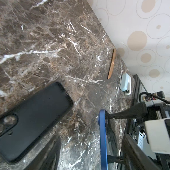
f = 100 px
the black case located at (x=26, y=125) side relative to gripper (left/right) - Left.
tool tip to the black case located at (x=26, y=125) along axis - 0.066 m.
